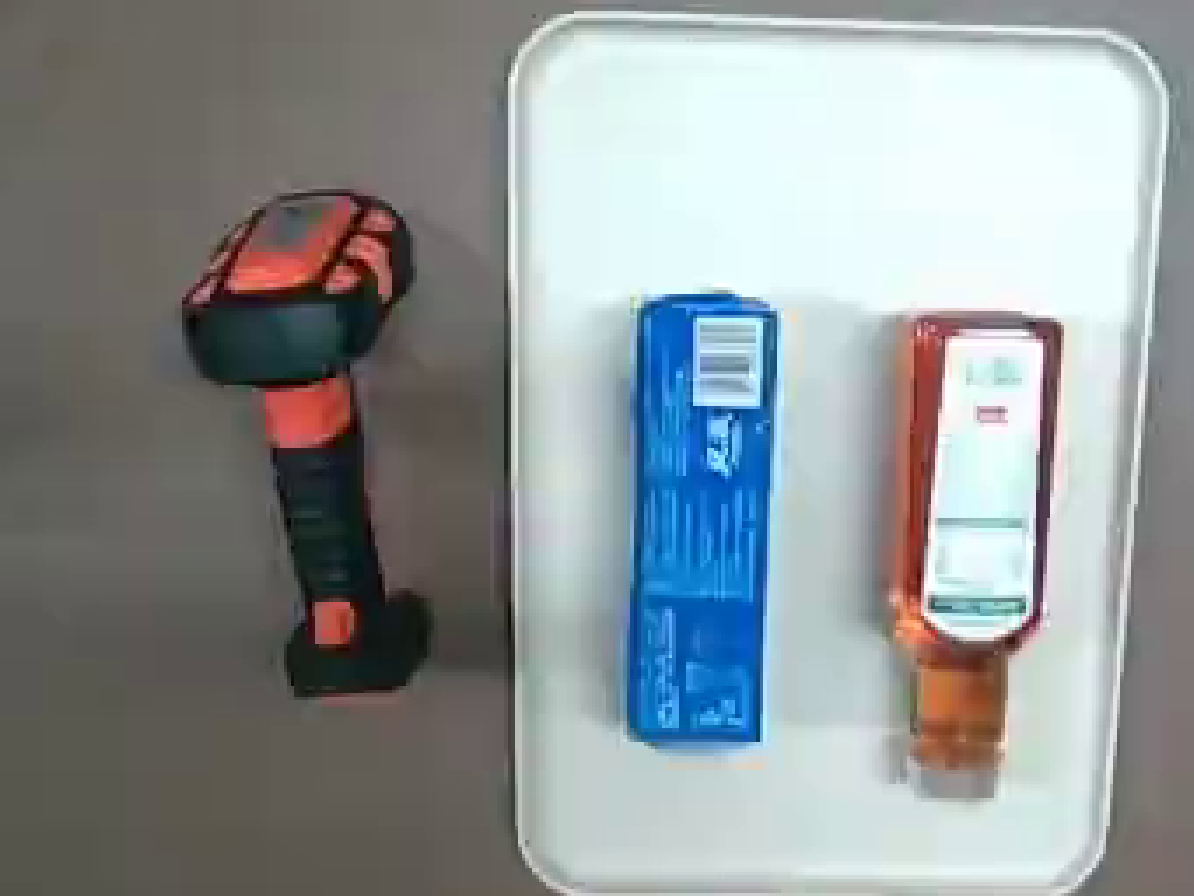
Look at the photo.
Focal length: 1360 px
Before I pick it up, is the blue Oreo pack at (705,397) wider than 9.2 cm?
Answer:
nope
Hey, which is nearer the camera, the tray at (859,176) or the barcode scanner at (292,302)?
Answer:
barcode scanner
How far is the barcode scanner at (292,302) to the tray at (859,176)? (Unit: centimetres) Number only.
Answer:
22.8
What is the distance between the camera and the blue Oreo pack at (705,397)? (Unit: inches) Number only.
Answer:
20.2
